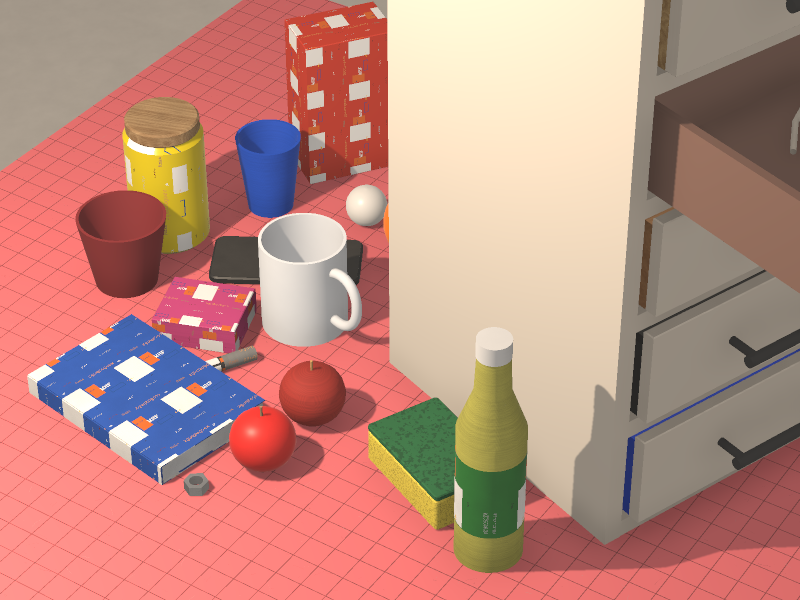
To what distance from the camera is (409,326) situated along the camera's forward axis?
6.786 feet

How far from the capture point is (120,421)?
2.026 metres

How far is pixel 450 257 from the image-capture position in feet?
6.432

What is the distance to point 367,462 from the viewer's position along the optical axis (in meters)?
2.013

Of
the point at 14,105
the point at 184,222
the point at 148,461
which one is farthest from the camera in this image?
the point at 14,105

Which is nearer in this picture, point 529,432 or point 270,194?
point 529,432

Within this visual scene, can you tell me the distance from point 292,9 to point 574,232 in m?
0.957

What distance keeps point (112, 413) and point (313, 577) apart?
0.882ft

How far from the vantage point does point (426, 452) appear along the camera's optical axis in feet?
6.441

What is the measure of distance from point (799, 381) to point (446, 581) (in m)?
0.362

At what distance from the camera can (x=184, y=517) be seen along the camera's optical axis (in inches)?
77.02

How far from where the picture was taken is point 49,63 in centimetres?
413.4

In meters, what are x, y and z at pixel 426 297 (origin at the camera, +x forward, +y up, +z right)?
(2.022, 0.002, 0.024)

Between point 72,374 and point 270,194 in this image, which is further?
point 270,194

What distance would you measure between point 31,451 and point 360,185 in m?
0.516

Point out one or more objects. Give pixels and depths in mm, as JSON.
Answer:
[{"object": "mug", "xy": [306, 280], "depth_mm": 2098}]

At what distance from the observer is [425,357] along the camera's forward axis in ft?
6.776

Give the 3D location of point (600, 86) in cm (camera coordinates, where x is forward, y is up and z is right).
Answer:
(168.4, 16.1, 15.1)
